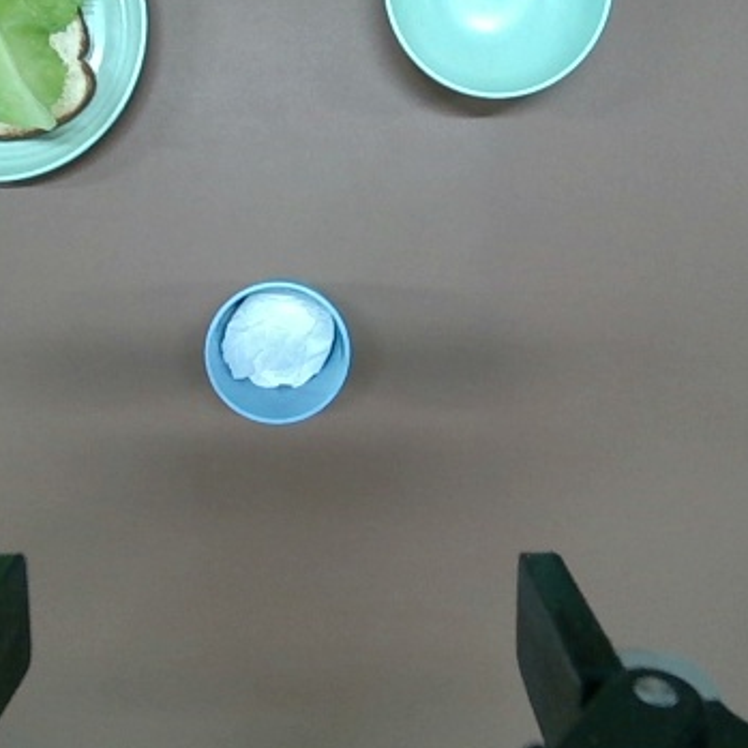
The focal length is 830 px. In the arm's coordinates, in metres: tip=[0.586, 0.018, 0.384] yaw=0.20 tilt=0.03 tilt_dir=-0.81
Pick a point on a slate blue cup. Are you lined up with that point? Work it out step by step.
Slate blue cup: pixel (275, 352)
Going straight down, the gripper lands at: (302, 297)
Gap right in the picture ~ -0.017 m
Gap up in the picture ~ -0.034 m
Picture right, in the arm's axes = (cos(yaw), sin(yaw)) = (cos(0.20), sin(0.20)) = (0.980, 0.199)
Picture up, in the arm's axes = (-sin(yaw), cos(yaw)) = (-0.199, 0.980)
Move = gap right * picture right + gap up * picture up = -0.017 * (0.980, 0.199) + (-0.034) * (-0.199, 0.980) = (-0.010, -0.037) m
Target = tip + move = (0.586, 0.018) + (-0.010, -0.037) = (0.576, -0.019) m
Distance to move = sqrt((-0.010)**2 + (-0.037)**2) = 0.038 m
Lined up (within 0.02 m)? 0.038 >= 0.02, so no
